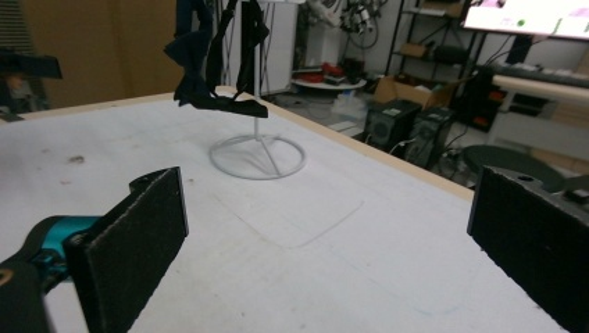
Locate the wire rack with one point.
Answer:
(260, 156)

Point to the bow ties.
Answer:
[210, 77]

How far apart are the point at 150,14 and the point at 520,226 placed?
2.092 m

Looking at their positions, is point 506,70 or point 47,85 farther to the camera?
point 47,85

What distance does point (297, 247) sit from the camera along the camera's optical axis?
288 mm

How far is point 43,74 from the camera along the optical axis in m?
0.344

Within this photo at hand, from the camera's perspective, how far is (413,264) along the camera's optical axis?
0.928ft

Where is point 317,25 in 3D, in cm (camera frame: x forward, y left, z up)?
(282.4, -21.4, 131.6)

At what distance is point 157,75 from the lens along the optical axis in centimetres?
190.4

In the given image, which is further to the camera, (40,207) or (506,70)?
(506,70)

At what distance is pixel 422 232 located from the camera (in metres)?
0.324

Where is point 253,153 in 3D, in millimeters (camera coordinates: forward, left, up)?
(447, 61, 18)

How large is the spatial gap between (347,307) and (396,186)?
207mm

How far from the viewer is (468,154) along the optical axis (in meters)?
1.058

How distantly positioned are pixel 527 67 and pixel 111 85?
7.103ft

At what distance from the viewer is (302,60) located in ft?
9.708

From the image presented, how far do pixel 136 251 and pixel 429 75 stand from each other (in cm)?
329.1

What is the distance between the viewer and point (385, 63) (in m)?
3.146

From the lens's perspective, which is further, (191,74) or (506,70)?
(506,70)
